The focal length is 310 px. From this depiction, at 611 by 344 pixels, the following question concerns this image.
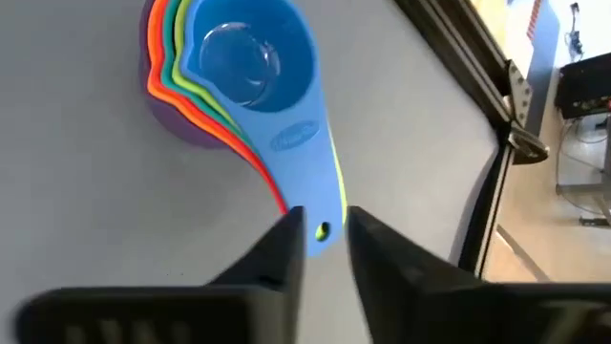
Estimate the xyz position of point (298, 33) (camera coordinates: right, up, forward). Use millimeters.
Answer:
(-3, 64, 145)

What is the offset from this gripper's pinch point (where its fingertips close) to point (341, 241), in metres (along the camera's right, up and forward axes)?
(0.017, -0.034, 0.125)

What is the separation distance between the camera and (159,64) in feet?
0.395

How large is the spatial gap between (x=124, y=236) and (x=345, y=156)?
0.512 ft

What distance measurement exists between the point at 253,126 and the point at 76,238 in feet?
0.341

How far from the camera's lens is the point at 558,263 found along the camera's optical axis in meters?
2.449

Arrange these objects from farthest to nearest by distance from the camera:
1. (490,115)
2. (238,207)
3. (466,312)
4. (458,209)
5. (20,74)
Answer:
(490,115)
(458,209)
(238,207)
(20,74)
(466,312)

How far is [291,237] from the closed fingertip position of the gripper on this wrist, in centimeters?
3.1

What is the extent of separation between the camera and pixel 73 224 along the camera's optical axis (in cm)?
14.8

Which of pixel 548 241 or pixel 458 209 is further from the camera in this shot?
pixel 548 241

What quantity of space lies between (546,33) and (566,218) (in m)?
1.552

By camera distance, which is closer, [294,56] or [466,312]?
[466,312]

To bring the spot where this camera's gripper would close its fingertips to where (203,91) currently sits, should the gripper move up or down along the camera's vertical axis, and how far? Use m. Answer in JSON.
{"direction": "up", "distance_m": 0.049}

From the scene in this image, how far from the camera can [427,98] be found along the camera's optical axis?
0.304 m

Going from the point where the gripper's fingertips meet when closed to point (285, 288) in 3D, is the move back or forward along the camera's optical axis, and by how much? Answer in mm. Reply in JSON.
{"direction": "back", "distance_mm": 48}

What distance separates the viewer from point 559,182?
100.92 inches

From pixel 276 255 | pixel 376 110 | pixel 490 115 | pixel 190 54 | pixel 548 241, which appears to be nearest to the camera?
pixel 276 255

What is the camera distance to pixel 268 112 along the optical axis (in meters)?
0.131

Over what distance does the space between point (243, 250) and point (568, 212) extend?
3.353 m

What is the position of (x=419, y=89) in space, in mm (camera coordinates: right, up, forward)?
(111, 78, 299)

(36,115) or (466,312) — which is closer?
(466,312)

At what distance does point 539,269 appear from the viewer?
7.444ft

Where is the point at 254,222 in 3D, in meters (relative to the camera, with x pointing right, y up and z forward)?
(-0.031, -0.033, 0.198)

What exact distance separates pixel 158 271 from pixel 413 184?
218 millimetres

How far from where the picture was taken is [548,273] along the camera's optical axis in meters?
2.342

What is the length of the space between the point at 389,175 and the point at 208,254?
161mm

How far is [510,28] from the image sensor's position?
1.349ft
